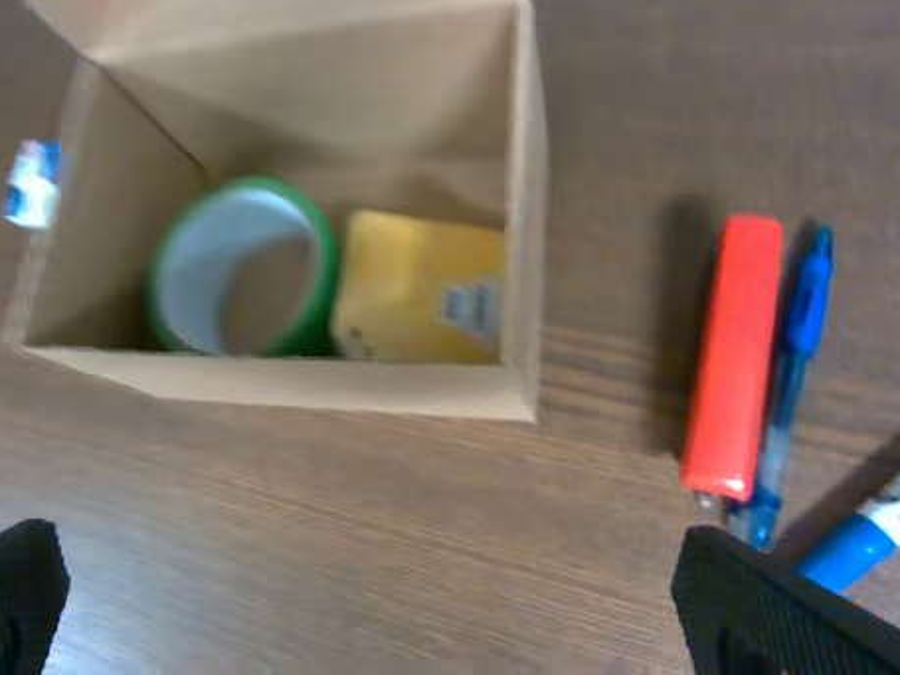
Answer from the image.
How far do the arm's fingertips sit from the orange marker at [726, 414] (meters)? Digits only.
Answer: 0.18
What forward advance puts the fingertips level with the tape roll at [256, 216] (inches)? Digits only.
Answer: 9
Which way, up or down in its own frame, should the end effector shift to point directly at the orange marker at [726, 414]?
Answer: down
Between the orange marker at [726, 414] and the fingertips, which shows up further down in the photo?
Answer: the fingertips
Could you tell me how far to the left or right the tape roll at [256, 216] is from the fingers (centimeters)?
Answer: left 6
